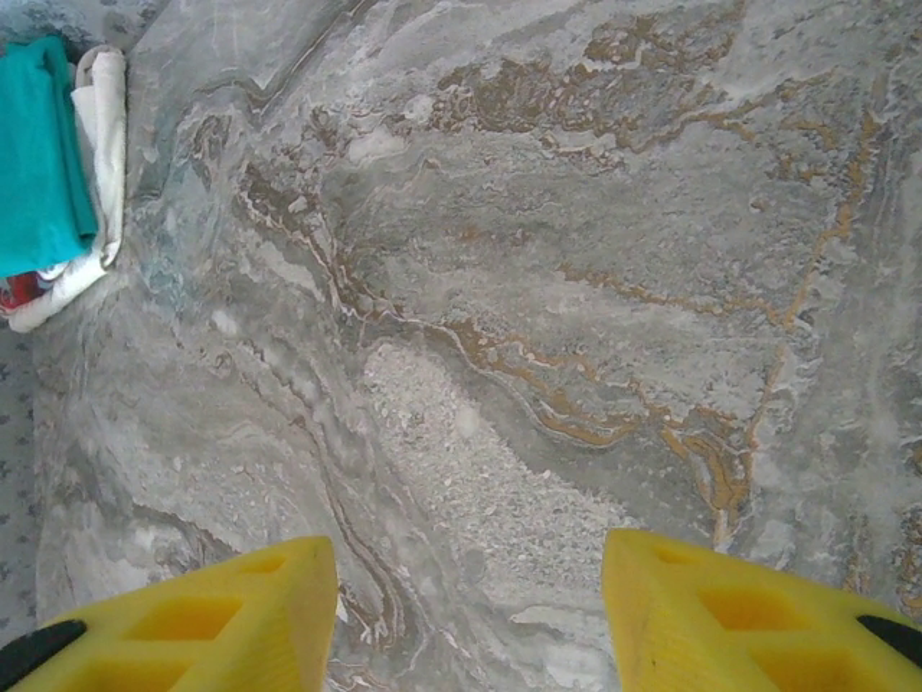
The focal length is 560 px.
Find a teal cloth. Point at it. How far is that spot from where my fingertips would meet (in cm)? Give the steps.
Where the fingertips would meet: pixel (469, 559), depth ≈ 9.3 cm
Teal cloth: pixel (46, 208), depth ≈ 44.4 cm
Forward = object depth − fingertip depth = 44.4 − 9.3 = 35.1 cm
Right of the fingertips ≈ -33.3 cm
Down from the fingertips ≈ -14.6 cm
Straight-line distance = √(forward² + right² + down²) = √(35.1² + (-33.3)² + (-14.6)²) = 50.5 cm
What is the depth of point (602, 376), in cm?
18.5
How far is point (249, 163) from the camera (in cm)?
33.3
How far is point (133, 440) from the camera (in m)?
0.436
